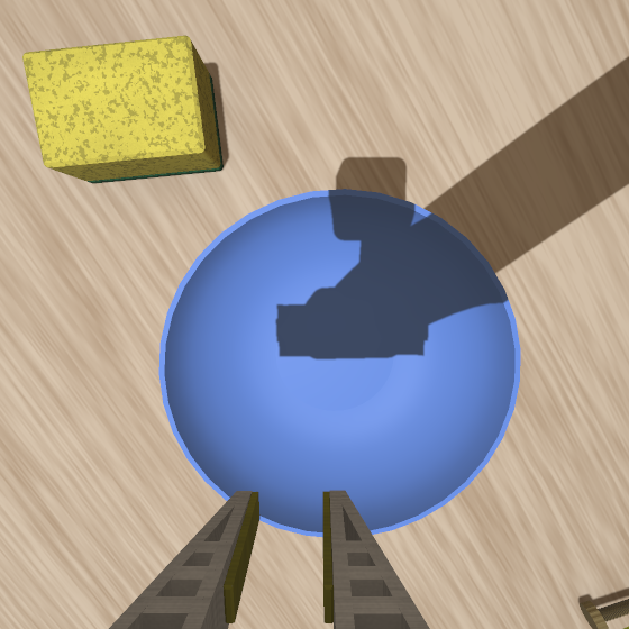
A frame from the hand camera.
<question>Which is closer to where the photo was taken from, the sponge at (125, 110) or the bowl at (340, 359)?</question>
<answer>the sponge</answer>
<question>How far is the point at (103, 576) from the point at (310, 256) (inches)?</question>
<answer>11.4 in</answer>
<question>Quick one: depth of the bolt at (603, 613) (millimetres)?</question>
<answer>259 mm</answer>
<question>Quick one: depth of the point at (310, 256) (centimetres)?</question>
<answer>22.0 cm</answer>
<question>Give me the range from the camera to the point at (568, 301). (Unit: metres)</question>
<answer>0.236 m</answer>
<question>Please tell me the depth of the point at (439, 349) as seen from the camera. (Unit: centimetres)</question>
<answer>22.9 cm</answer>
